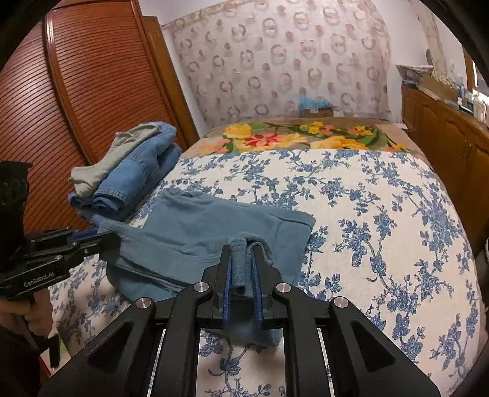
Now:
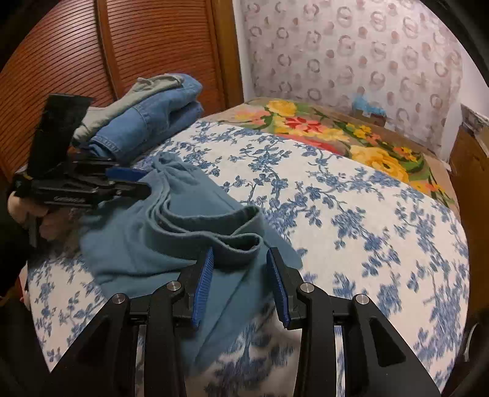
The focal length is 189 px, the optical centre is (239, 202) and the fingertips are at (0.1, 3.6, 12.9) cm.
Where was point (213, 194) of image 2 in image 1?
[227, 204]
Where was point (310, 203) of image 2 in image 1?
[300, 187]
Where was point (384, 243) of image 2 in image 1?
[362, 192]
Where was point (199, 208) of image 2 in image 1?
[224, 214]
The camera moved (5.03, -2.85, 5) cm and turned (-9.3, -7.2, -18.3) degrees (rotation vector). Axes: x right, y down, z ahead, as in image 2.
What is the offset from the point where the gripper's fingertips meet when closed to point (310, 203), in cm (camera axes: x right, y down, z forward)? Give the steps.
Match in image 1: (300, 187)
Lens distortion: small
With the camera's turn undone = (300, 187) rotated by (9.3, 7.2, 18.3) degrees = (335, 180)
Parallax in x = 335 − 310 = 25 px
Pixels from centre = 335 − 239 = 96 px
Depth = (focal length × move right − pixels from centre × move ahead) ÷ parallax = (189 × 5.03 − 96 × 5) ÷ 25 = (950.67 − 480) ÷ 25 = 470.67 ÷ 25 = 18.8 cm
Right of the camera ≈ 7.5 cm
Down from the camera ≈ 0.2 cm
Offset = (right, down, depth) − fingertips = (7.5, 0.2, 18.8) − (0.1, 3.6, 12.9) = (7.4, -3.4, 5.9) cm
If I closed now, would that point be between the fingertips? no
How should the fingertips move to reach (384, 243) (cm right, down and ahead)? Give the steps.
Match in image 1: (362, 192)
Lens distortion: too large to triangulate
Estimated depth ≈ 13.8 cm
Right of the camera ≈ 13.9 cm
Down from the camera ≈ 4.0 cm
Offset = (right, down, depth) − fingertips = (13.9, 4.0, 13.8) − (0.1, 3.6, 12.9) = (13.8, 0.4, 0.9) cm
If I closed now, would that point be between the fingertips? no
